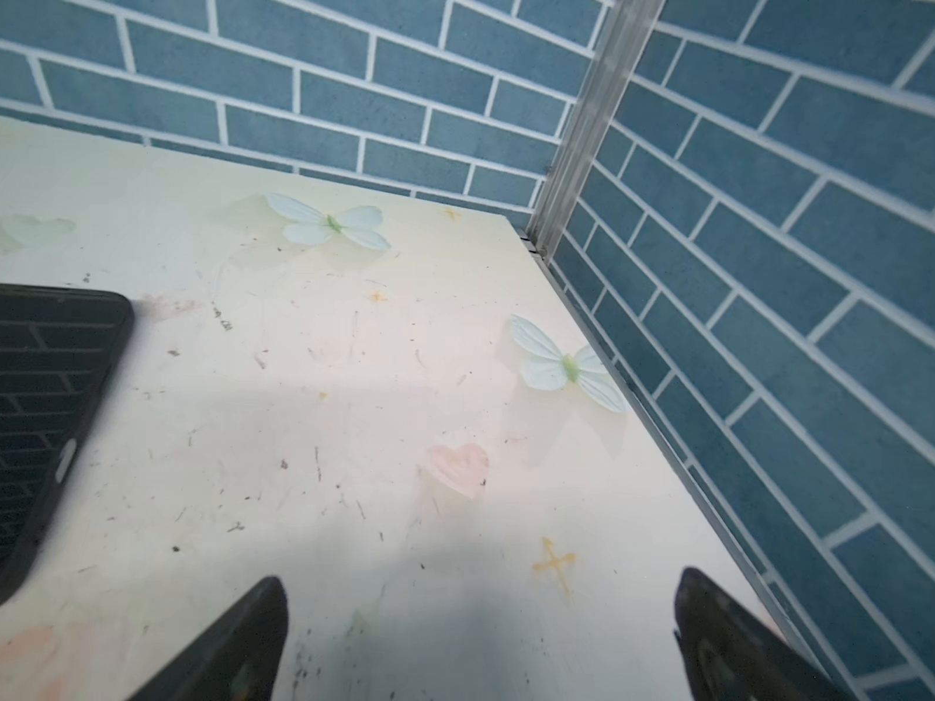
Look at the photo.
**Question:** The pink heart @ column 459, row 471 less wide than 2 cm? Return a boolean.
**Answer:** False

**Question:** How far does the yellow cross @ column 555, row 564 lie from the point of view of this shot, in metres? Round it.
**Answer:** 0.20

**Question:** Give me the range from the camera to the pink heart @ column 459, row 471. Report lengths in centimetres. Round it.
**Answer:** 22

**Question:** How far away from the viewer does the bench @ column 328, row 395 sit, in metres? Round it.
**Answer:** 0.23

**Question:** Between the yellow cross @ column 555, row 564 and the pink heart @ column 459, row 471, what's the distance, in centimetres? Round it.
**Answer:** 7

